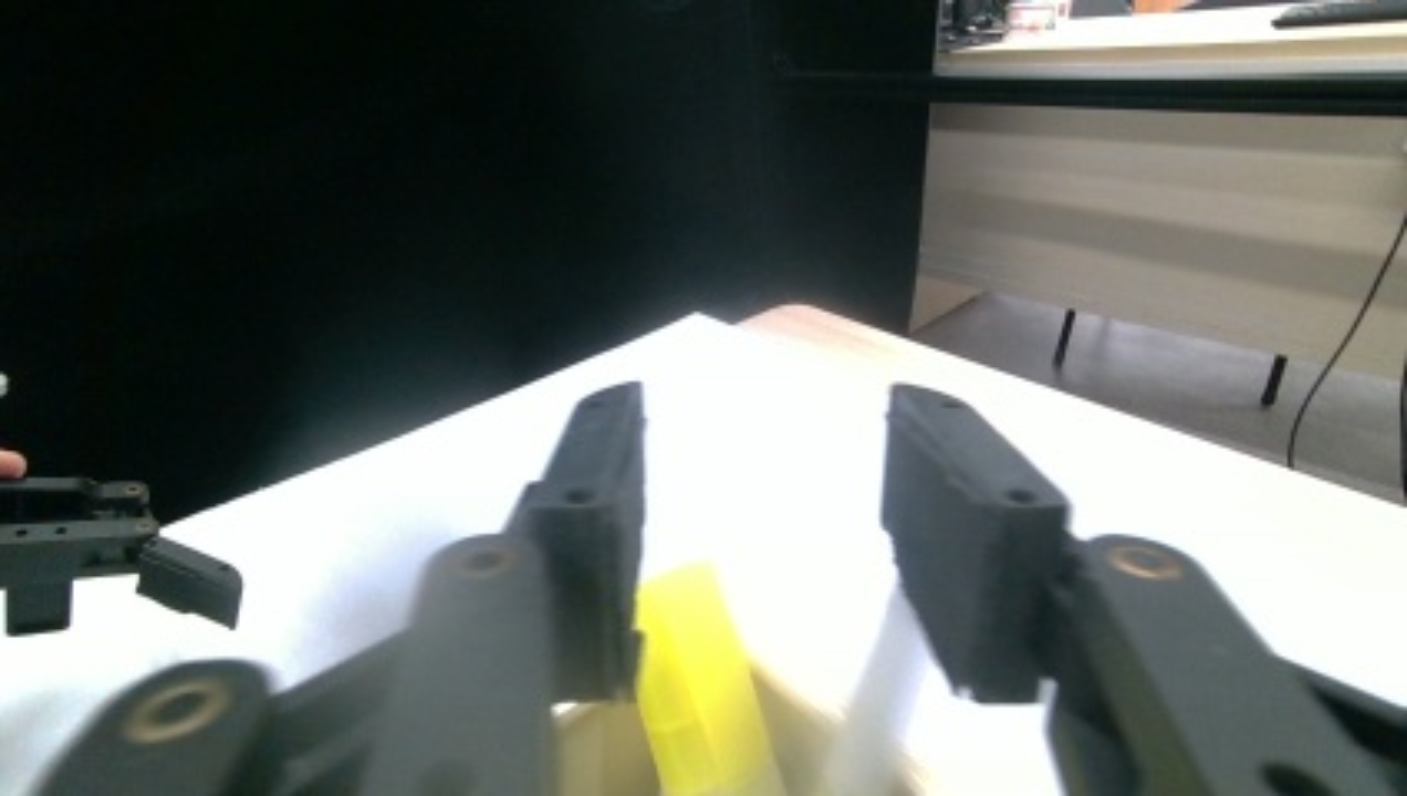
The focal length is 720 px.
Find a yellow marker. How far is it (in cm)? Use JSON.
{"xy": [705, 731], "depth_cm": 13.3}
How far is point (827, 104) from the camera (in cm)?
110.0
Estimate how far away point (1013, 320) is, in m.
2.006
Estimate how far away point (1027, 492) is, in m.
0.069
